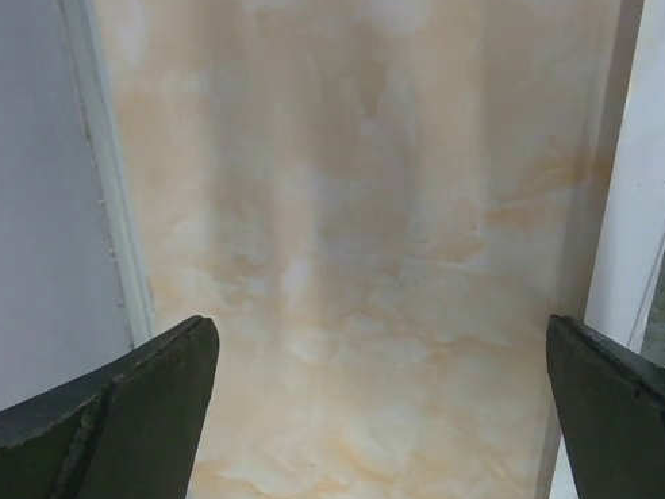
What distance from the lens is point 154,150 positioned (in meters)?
0.180

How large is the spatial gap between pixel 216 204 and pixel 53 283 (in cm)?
9.7

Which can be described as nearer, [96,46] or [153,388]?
[153,388]

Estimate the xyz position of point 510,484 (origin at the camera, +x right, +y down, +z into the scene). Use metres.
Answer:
(0.053, 0.069, 0.167)

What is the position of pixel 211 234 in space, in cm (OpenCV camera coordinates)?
(-3.6, -0.4, 18.2)

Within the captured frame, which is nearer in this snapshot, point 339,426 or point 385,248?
point 385,248

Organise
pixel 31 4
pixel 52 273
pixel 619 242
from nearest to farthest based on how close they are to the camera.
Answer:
pixel 619 242 < pixel 31 4 < pixel 52 273

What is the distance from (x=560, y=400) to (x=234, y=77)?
0.118 meters

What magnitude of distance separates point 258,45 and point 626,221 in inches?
4.03

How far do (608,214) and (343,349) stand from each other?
8.4 centimetres

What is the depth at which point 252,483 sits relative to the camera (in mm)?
211

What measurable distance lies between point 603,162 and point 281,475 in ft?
0.482

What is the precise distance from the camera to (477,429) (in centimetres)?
16.6

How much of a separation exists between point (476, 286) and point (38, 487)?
109 millimetres

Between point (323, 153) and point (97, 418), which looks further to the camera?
point (323, 153)

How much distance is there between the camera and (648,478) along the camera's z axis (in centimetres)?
8.9

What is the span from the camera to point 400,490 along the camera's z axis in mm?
185

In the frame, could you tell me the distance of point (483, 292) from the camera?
0.152m

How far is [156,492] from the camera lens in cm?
11.2

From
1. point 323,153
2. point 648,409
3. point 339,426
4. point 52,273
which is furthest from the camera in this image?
point 52,273

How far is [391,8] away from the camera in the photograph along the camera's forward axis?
5.44 inches

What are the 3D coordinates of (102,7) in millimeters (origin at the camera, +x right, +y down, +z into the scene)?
(-65, -69, 171)

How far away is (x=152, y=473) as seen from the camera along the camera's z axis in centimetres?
11.0
